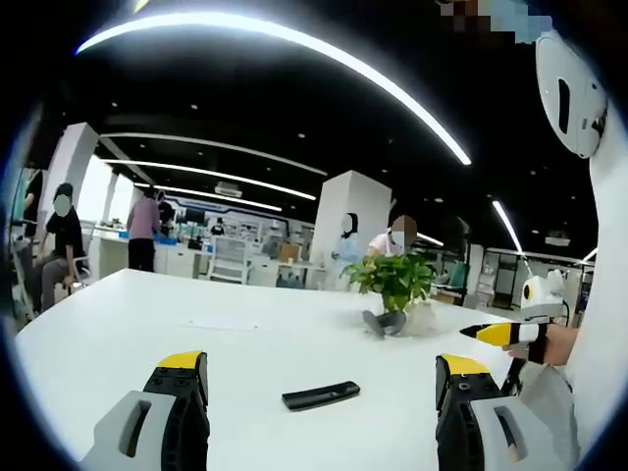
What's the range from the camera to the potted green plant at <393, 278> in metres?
0.74m
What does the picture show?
A wide-angle view of a bright office with people in the background, and a white table in front holding a slim black object and a leafy green plant between yellow-tipped grippers.
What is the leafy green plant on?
The leafy green plant is on the white table.
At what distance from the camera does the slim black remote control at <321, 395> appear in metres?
0.30m
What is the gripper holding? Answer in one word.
Nothing
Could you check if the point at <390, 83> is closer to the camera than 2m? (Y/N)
Y
